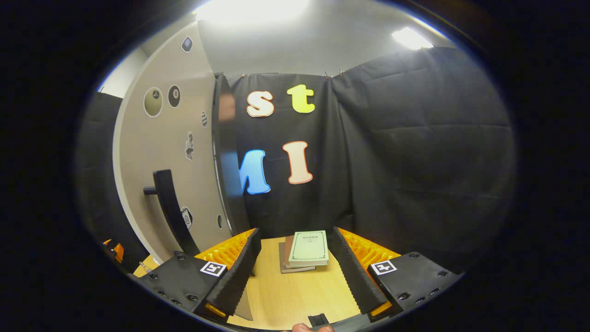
Operator: how far away is point (224, 144) from the camera in this shot
(in cm) Answer in JSON.
Robot: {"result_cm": 44.2}
Operator: Point (264, 263) and point (268, 191): which is further from the camera? Answer in JSON.
Robot: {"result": "point (268, 191)"}
Operator: Tell me the distance from the viewpoint to point (277, 102). (in cm) Answer in JSON.
Robot: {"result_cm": 94.0}
Operator: Tell me how far into the scene point (397, 191) sits, measured from the camera. (in cm) Answer in JSON.
Robot: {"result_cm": 62.8}
Operator: How far is point (346, 223) from me, looking through this camera? (in cm) Answer in JSON.
Robot: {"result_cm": 93.6}
Operator: Find the distance between point (204, 141) and point (264, 263). (in cm) Answer in JSON.
Robot: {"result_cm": 67.6}
Operator: Estimate the camera's range to point (204, 141). (in cm) Answer in JSON.
Robot: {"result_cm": 32.4}
Operator: Point (224, 144) to point (397, 191), how far? (in cm) Answer in JSON.
Robot: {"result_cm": 82.4}
